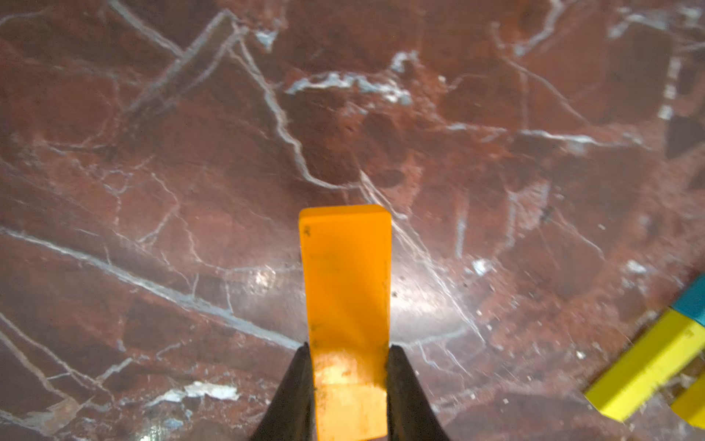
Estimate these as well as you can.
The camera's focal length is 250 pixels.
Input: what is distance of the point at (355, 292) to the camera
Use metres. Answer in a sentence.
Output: It's about 0.079 m away.
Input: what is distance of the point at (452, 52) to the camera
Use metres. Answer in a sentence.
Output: It's about 0.110 m away.
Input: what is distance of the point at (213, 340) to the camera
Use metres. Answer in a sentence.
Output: It's about 0.144 m away.
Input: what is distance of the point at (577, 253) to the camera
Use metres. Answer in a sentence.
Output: It's about 0.155 m away.
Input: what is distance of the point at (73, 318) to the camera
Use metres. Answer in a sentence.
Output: It's about 0.130 m away.
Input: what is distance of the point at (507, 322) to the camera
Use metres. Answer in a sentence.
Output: It's about 0.167 m away.
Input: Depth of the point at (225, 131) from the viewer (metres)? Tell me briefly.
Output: Approximately 0.110 m.
